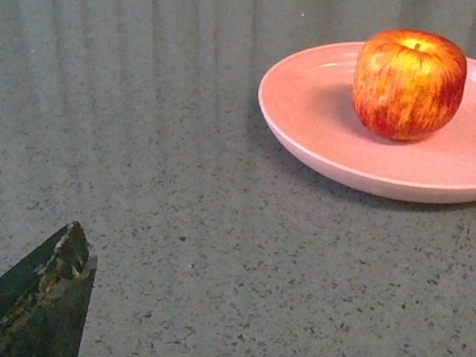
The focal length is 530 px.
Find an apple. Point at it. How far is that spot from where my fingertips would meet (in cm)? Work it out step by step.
Where the fingertips would meet: at (297, 229), depth ≈ 10.2 cm
Apple: at (411, 72), depth ≈ 30.6 cm
Ahead = object depth - fingertip depth = 30.6 - 10.2 = 20.4 cm
Right of the fingertips ≈ 8.5 cm
Down from the fingertips ≈ -4.9 cm
Total distance = √(ahead² + right² + down²) = √(20.4² + 8.5² + (-4.9)²) = 22.6 cm
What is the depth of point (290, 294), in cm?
23.6
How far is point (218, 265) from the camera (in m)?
0.25
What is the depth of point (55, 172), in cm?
31.5
